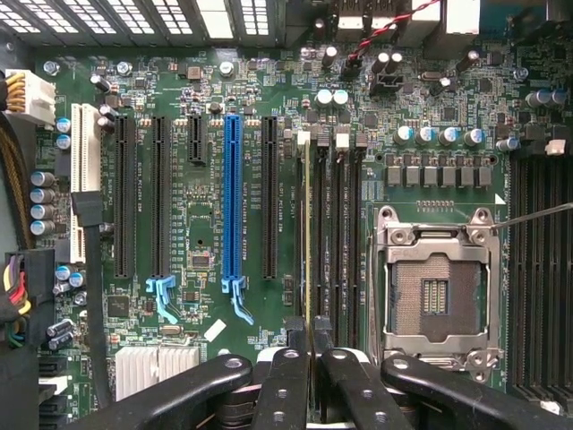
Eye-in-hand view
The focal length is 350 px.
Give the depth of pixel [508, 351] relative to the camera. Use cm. In this image, the depth of pixel [508, 351] is roughly 20.3 cm.
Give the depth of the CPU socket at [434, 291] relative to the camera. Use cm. In this image, the depth of the CPU socket at [434, 291] is roughly 20.1 cm.
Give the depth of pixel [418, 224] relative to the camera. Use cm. In this image, the depth of pixel [418, 224] is roughly 20.1 cm.
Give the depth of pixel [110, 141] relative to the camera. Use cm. In this image, the depth of pixel [110, 141] is roughly 20.1 cm.
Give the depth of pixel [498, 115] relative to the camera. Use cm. In this image, the depth of pixel [498, 115] is roughly 20.3 cm.
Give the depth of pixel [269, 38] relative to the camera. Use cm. In this image, the depth of pixel [269, 38] is roughly 19.3 cm.
